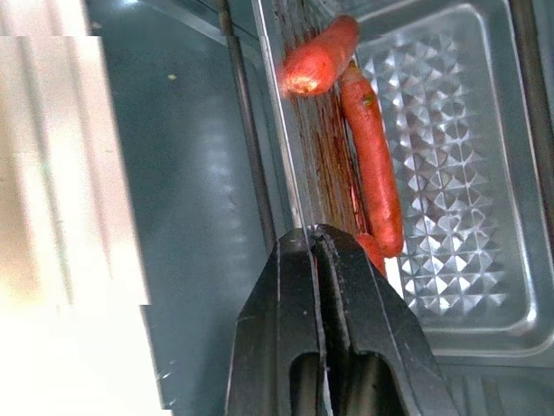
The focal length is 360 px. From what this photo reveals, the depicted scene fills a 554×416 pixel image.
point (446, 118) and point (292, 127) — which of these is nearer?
point (292, 127)

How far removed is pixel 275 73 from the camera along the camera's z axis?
9.8 cm

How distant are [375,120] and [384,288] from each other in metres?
0.16

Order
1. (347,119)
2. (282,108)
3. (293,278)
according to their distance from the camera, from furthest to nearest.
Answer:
(347,119) → (282,108) → (293,278)

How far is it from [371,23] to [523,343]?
0.24m

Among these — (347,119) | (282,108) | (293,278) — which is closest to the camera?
(293,278)

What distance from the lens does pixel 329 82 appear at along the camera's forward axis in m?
0.11

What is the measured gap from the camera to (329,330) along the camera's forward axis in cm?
6.8

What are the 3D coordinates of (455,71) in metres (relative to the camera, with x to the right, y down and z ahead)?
(0.123, -0.094, 0.244)

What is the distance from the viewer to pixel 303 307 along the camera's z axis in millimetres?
64

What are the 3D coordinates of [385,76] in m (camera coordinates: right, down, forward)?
(0.078, -0.095, 0.257)

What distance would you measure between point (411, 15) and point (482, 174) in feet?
0.39

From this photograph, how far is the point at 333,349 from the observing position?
65mm

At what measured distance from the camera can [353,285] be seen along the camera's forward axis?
0.222 feet

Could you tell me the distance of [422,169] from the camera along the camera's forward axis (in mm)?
252

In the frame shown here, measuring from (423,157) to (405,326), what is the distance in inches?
8.42

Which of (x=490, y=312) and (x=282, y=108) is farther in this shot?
(x=490, y=312)

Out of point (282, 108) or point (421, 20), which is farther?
point (421, 20)

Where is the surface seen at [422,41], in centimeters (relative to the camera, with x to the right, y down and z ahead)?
(10.2, -11.8, 24.9)

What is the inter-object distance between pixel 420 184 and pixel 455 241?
46 mm

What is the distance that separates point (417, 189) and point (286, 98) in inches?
7.17

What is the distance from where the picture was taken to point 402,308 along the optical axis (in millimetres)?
65

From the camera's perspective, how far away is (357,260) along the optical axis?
0.07 meters
